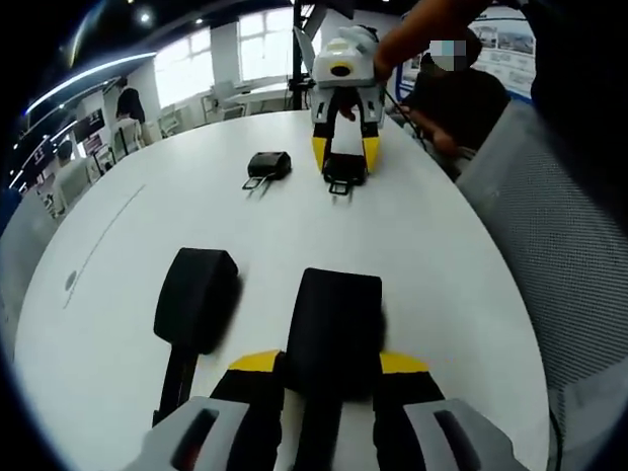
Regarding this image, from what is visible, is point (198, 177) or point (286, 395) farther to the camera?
point (198, 177)

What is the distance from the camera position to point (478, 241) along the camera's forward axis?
7.15 inches

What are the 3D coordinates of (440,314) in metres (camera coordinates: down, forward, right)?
(0.058, 0.132, 0.094)

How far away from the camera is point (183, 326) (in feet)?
0.362

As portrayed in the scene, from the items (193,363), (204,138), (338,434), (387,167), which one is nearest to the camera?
(338,434)

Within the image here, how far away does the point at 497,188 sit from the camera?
0.195 m

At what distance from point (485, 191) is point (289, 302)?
282 millimetres

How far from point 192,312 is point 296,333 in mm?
69

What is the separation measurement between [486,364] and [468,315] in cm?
4.4

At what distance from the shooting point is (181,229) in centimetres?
21.9

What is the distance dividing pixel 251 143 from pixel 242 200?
0.727ft

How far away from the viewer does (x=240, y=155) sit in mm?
360

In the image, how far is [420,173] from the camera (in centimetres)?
28.4

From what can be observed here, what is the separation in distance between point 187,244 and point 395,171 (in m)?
0.283

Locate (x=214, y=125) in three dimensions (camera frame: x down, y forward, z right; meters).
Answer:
(-0.396, 0.631, -0.356)

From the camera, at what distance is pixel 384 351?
11.8cm

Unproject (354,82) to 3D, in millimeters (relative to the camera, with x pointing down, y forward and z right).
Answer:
(-205, 229, 49)

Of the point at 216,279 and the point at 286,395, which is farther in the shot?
the point at 216,279

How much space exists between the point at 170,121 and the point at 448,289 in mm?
4880

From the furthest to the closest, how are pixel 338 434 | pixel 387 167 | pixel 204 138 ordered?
pixel 204 138
pixel 387 167
pixel 338 434

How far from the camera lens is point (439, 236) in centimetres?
18.9

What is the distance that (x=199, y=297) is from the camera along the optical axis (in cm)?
12.2

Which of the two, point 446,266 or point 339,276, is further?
point 446,266
